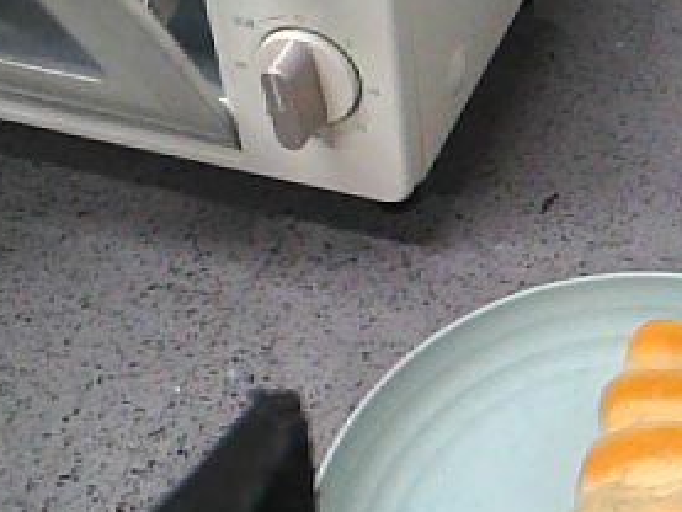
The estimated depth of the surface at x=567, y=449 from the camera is 365mm.
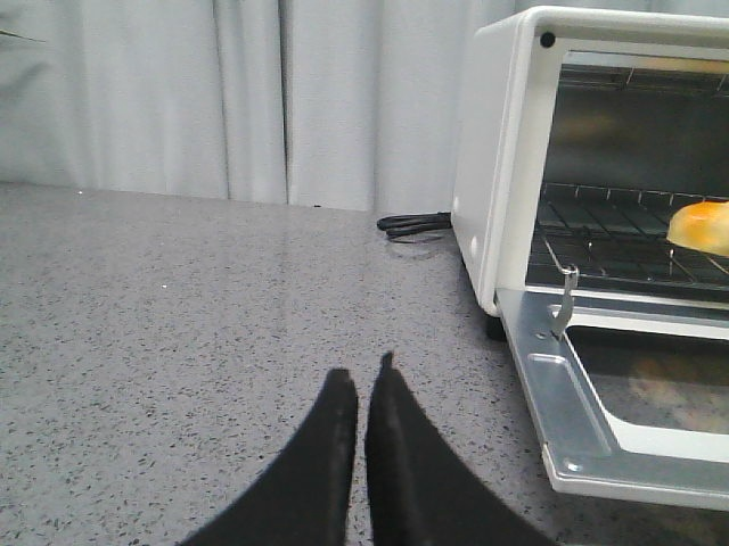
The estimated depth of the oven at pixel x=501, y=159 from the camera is 316mm.
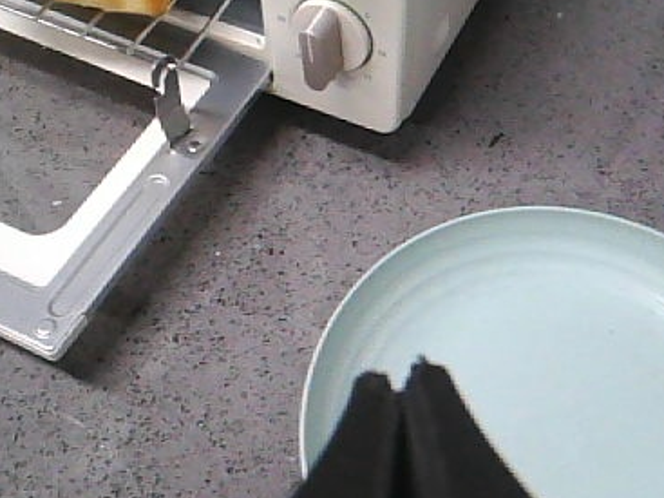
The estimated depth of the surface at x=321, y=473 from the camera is 88mm.
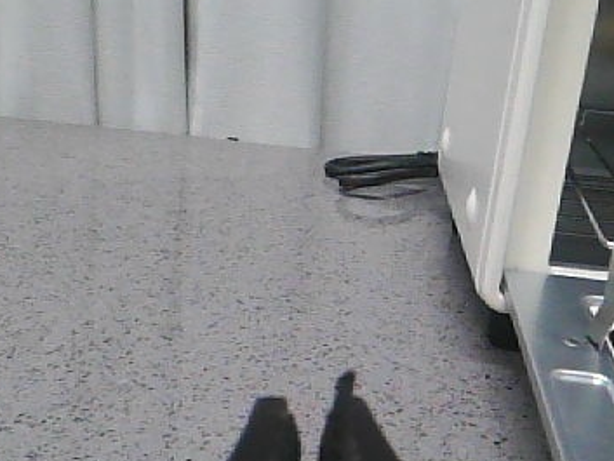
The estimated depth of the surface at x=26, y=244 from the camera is 439mm.
